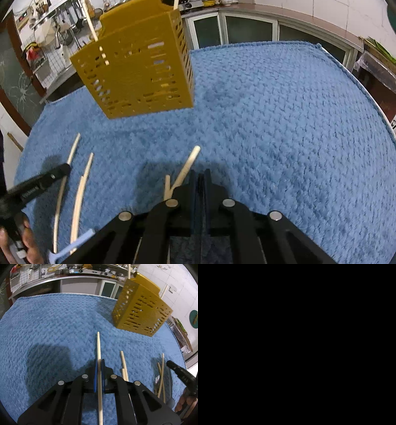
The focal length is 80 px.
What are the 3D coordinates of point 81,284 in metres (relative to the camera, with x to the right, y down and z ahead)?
(-0.234, -0.761, 0.774)

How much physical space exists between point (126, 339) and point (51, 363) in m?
0.175

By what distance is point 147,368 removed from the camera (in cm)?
15.2

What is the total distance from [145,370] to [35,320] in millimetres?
310

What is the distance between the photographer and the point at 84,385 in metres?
0.069

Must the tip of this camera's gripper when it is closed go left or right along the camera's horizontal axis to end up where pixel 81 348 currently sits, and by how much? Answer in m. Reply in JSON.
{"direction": "left", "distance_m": 0.032}

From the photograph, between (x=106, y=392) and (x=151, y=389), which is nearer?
(x=106, y=392)

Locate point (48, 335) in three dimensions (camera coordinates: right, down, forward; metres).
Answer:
(-0.107, -0.016, 0.137)

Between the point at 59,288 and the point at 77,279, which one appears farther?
the point at 77,279

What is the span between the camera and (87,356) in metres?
0.136

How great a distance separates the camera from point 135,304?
136mm

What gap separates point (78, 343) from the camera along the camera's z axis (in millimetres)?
147

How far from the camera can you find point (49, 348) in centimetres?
12.3

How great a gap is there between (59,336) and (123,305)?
0.537ft

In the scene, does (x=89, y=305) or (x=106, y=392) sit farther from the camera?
(x=89, y=305)

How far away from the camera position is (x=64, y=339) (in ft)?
0.468

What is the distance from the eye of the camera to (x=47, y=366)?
0.105 meters

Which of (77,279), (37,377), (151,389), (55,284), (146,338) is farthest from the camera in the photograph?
(77,279)

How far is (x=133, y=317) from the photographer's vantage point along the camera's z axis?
0.166 m

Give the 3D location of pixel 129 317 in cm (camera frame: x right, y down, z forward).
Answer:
(7.4, -6.2, 17.1)

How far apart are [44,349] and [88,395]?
0.113 m

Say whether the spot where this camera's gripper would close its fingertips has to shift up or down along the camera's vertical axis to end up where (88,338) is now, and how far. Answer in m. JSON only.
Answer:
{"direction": "up", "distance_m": 0.043}

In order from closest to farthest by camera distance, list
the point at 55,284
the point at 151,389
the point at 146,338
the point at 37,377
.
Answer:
the point at 37,377
the point at 151,389
the point at 146,338
the point at 55,284

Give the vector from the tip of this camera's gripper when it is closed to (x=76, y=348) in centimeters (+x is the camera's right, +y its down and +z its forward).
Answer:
(-4.2, -2.4, 0.8)

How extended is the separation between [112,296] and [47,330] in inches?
54.65

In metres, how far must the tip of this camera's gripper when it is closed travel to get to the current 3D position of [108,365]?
0.020

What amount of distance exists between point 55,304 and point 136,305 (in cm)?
23.7
